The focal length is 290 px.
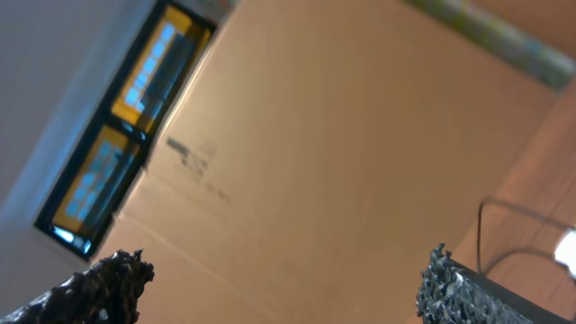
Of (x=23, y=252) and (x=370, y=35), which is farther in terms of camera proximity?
(x=23, y=252)

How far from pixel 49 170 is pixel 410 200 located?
3.167 m

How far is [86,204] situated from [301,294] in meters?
2.982

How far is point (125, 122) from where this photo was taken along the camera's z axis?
2826mm

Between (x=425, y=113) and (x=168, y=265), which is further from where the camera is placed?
(x=168, y=265)

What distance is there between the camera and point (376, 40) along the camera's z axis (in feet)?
2.240

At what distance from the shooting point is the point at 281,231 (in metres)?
0.732

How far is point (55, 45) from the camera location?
2.084 meters

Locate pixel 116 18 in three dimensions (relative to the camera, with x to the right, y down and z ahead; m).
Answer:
(-1.377, -1.162, 2.360)

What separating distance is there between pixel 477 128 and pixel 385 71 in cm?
24.9

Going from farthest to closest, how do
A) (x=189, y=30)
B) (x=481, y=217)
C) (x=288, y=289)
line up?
1. (x=189, y=30)
2. (x=288, y=289)
3. (x=481, y=217)

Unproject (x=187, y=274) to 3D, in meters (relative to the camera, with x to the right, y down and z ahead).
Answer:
(-0.257, 0.298, 0.764)

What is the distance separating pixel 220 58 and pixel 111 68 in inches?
94.75

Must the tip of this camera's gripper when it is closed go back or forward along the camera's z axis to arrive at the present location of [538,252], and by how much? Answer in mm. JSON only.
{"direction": "forward", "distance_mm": 379}

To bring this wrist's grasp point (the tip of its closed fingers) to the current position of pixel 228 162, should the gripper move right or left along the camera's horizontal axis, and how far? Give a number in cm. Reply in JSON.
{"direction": "left", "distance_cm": 14.4}

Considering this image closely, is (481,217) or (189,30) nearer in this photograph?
(481,217)

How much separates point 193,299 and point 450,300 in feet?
2.655

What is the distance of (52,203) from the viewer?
290.5 cm

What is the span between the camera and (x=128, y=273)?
8.6cm

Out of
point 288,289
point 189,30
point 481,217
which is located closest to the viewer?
point 481,217

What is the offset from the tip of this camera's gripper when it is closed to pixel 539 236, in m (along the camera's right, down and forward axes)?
(0.430, 0.093, 0.393)

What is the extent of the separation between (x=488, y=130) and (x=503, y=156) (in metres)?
0.068

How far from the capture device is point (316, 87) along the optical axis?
2.305ft

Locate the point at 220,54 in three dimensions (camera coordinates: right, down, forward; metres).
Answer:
(-0.162, -0.264, 0.724)

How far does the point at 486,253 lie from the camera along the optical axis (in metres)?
0.578

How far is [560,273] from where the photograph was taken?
0.424m

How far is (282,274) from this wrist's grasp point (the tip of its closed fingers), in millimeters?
689
